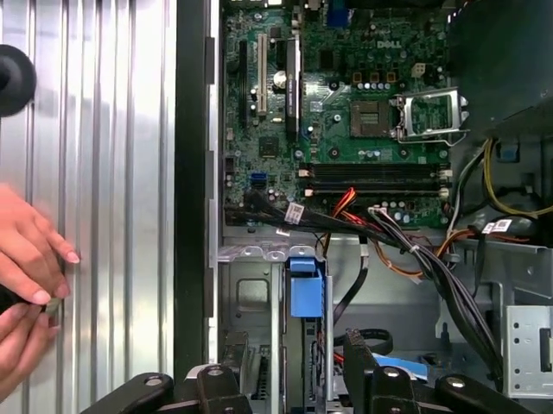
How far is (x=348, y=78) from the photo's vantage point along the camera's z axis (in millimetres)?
374

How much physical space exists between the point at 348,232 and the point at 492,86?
18.4 centimetres

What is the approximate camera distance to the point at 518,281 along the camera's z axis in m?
0.260

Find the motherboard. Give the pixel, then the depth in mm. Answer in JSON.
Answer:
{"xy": [346, 112], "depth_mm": 374}

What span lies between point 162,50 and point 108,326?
1.070 feet

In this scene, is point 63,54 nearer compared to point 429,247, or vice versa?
point 429,247

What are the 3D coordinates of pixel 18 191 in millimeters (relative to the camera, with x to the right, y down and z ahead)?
(-300, -22, 396)

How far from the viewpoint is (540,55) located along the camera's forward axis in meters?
0.250

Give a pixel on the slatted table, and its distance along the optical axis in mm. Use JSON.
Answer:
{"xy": [104, 172], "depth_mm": 395}

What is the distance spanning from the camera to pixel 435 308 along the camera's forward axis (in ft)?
1.258

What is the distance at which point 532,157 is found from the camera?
14.84 inches

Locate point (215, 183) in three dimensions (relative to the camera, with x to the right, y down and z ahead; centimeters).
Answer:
(-3.8, -1.8, 22.3)

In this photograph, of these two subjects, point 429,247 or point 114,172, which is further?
point 114,172

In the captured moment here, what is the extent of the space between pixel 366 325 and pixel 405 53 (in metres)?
0.303

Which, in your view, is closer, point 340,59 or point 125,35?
point 340,59

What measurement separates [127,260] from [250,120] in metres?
0.212

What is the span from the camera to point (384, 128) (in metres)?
0.369

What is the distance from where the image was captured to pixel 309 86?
0.376m

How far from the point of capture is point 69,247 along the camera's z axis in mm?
385
